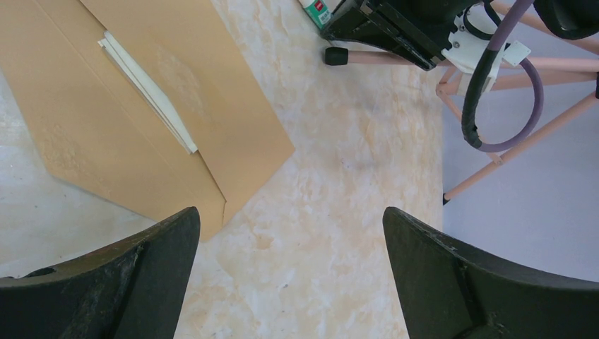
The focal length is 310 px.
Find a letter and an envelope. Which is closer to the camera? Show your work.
Letter: pixel (152, 94), depth: about 21.9 cm
Envelope: pixel (91, 141), depth: about 19.5 cm
Compare the depths: 19.5 < 21.9
Closer: envelope
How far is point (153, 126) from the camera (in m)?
0.222
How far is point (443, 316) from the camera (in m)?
0.089
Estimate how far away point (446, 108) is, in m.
0.588
